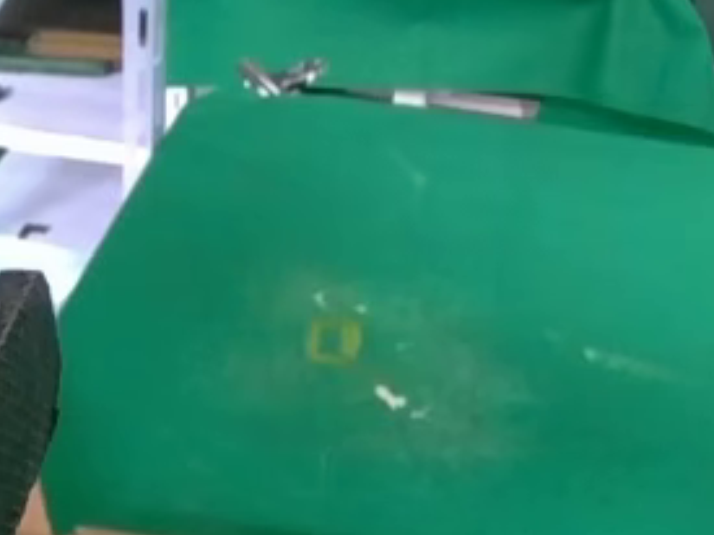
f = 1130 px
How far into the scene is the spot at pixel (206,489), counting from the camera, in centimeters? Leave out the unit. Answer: 55.9
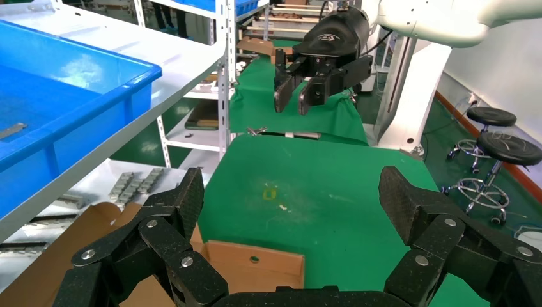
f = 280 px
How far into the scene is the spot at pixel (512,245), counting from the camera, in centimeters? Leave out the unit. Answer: 9.4
